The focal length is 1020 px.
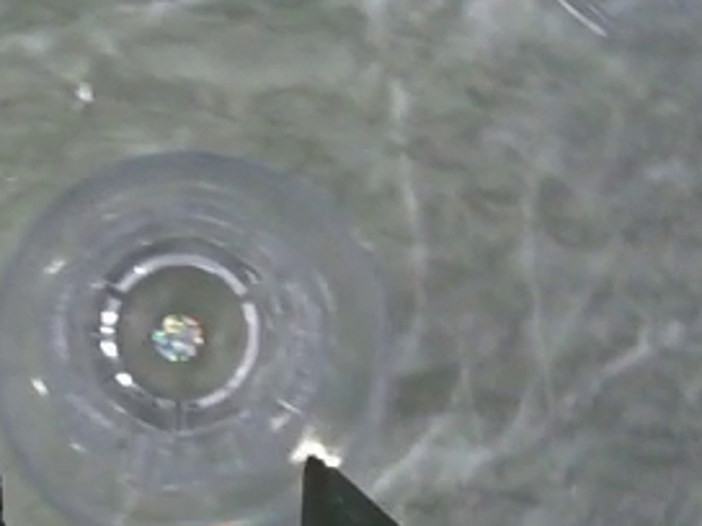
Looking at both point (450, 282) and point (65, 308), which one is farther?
point (450, 282)

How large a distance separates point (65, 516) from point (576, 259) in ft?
0.554

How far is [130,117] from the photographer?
0.291 m

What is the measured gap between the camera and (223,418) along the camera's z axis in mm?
295

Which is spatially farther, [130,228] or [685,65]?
[685,65]

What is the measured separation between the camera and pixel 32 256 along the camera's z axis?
285mm

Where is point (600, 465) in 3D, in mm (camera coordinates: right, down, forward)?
(74, 61, 315)

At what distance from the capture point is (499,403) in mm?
309

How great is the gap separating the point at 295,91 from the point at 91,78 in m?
0.059

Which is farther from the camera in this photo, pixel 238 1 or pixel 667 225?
pixel 667 225

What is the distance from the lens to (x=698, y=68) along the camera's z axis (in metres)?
0.320

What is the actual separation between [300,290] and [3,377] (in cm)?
9.1

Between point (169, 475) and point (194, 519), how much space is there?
15 millimetres

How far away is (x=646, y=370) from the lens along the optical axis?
317mm

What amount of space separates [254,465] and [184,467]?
0.021 metres

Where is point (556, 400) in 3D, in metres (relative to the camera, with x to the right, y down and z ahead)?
(0.060, 0.042, 0.312)

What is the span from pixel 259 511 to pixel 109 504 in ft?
0.146

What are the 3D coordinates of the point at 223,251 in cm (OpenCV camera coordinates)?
(-3.7, -0.3, 29.5)

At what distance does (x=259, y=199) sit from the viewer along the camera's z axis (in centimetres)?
29.7

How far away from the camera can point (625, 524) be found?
0.316m

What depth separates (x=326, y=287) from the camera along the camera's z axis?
11.83 inches
